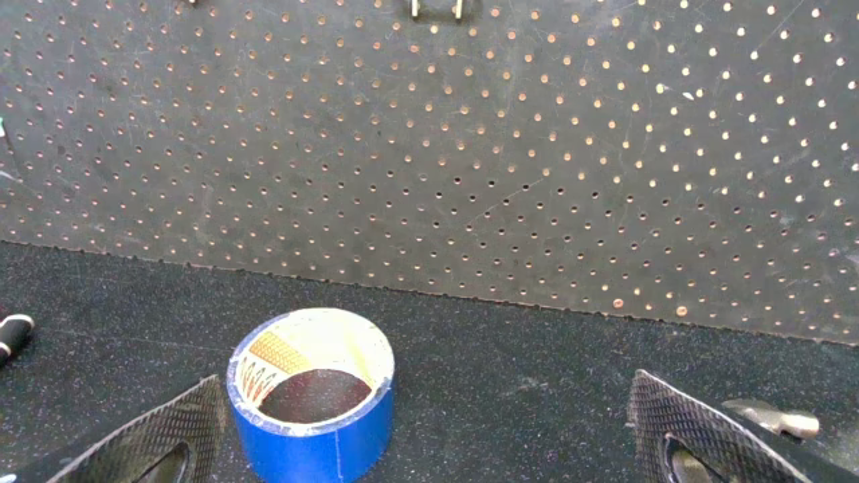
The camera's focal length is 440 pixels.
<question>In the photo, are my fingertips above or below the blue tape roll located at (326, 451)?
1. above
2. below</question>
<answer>1.</answer>
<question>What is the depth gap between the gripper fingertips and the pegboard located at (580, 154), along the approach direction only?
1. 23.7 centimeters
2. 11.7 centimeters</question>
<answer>1.</answer>
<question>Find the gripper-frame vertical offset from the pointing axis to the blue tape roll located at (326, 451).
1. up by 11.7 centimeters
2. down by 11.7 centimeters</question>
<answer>2.</answer>
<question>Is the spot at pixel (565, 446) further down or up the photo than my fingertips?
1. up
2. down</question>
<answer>2.</answer>
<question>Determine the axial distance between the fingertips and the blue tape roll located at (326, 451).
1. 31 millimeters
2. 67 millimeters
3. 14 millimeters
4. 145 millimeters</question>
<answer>2.</answer>
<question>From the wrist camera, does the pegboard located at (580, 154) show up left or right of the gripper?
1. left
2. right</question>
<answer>2.</answer>
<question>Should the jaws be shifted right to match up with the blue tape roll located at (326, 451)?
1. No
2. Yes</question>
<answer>1.</answer>
